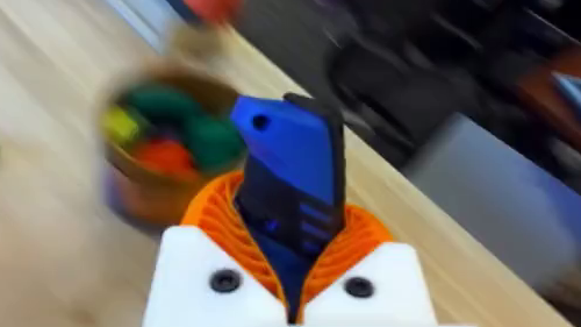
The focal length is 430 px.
(1) How much greater is the camera distance to the spot at (x=296, y=16) than to the spot at (x=138, y=306)?
[A] 229.7 centimetres
[B] 456.5 centimetres
Solution: [A]
(2) Does the spot at (x=195, y=36) or the spot at (x=407, y=91) sit farther from the camera?
[A] the spot at (x=195, y=36)
[B] the spot at (x=407, y=91)
Solution: [B]
(3) What's the distance to the spot at (x=12, y=308) from the camera position?
[A] 30.2 centimetres
[B] 17.6 centimetres
Solution: [A]
(4) I'd like the distance from the camera to the spot at (x=164, y=219).
[A] 68.3 centimetres
[B] 20.3 centimetres
[C] 125.4 centimetres
[D] 37.3 centimetres
Solution: [D]
(5) If you measured straight from the spot at (x=296, y=16) to the spot at (x=164, y=219) with a ruler, what would you get?
[A] 246.1 centimetres
[B] 386.8 centimetres
[C] 156.5 centimetres
Solution: [A]
(6) More than 300 centimetres between the camera and the spot at (x=474, y=140)?
[A] No
[B] Yes
Solution: [A]
